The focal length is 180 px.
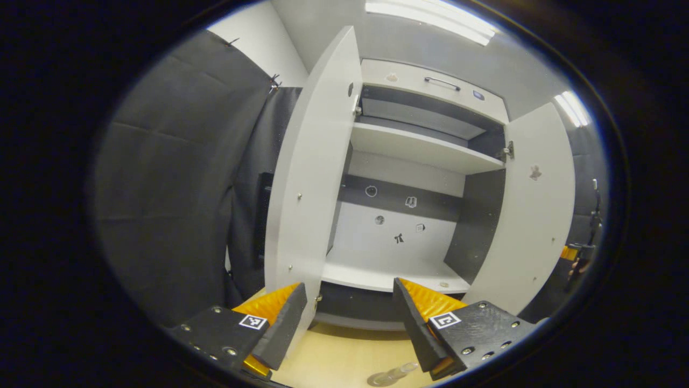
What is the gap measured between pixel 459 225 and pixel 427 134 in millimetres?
445

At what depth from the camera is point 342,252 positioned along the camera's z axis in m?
0.645

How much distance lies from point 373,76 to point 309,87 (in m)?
0.378

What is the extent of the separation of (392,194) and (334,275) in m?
0.398

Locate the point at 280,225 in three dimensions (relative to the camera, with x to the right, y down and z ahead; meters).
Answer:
(-0.057, 0.029, 0.146)

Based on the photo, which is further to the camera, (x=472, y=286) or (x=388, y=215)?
(x=388, y=215)

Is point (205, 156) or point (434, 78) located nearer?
point (434, 78)

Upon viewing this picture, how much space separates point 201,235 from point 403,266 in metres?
0.893

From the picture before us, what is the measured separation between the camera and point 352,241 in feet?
2.258

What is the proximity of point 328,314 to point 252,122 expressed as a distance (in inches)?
45.17

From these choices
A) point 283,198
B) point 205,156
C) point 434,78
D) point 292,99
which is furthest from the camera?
point 292,99

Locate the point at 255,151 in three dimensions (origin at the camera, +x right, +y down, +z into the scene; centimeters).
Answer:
(-51.8, -30.5, 88.5)

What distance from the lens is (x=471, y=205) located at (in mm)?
528

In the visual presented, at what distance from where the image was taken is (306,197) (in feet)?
0.656

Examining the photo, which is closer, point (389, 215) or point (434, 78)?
point (434, 78)

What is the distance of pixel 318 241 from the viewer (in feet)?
1.008

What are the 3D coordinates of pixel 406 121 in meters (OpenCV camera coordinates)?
(0.249, -0.343, 0.598)

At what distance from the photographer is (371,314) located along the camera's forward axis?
51.0 centimetres

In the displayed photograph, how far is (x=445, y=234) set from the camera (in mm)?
619

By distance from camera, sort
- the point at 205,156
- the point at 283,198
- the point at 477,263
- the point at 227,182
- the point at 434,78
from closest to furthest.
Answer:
1. the point at 283,198
2. the point at 434,78
3. the point at 477,263
4. the point at 205,156
5. the point at 227,182

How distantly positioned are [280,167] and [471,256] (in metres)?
0.633

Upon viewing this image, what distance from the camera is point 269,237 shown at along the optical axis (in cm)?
14.6

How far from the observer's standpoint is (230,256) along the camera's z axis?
81.1 centimetres
